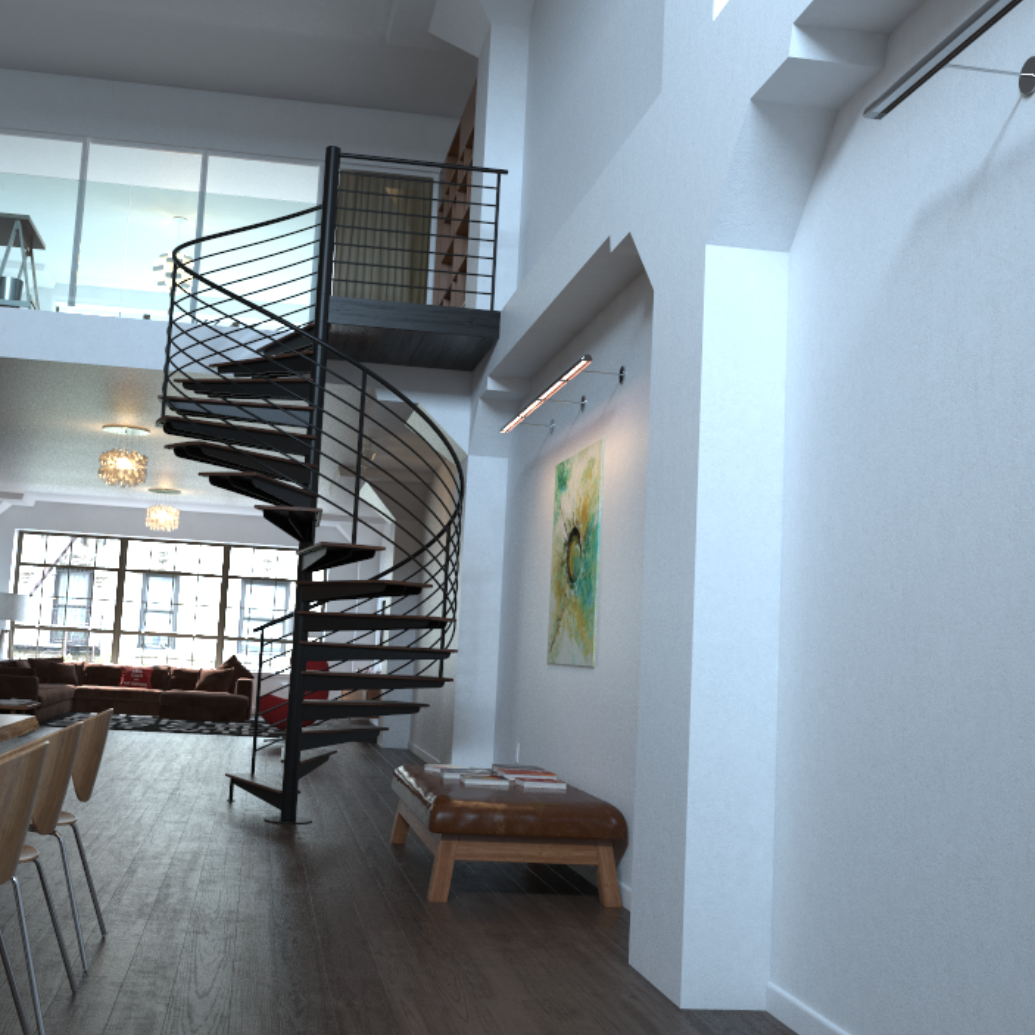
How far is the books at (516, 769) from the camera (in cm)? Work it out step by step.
Endpoints: (492, 768), (549, 770)
Real size ≈ 31.5 cm
Apparent size = √((549 - 492)² + (770 - 768)²) = 57 px
Focal length ≈ 1310 px
Depth = focal length · real size / apparent size = 1310 · 31.5 / 57 = 723.9 cm
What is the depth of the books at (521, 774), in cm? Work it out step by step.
Endpoints: (494, 772), (556, 775)
Real size ≈ 32.7 cm
Apparent size = √((556 - 494)² + (775 - 772)²) = 62 px
Depth = focal length · real size / apparent size = 1310 · 32.7 / 62 = 690.9 cm
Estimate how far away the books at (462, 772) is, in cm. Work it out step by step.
Endpoints: (441, 776), (490, 770)
Real size ≈ 25.7 cm
Apparent size = √((490 - 441)² + (776 - 770)²) = 49 px
Depth = focal length · real size / apparent size = 1310 · 25.7 / 49 = 687.1 cm
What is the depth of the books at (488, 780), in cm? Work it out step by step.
Endpoints: (460, 780), (509, 782)
Real size ≈ 24.9 cm
Apparent size = √((509 - 460)² + (782 - 780)²) = 49 px
Depth = focal length · real size / apparent size = 1310 · 24.9 / 49 = 665.7 cm
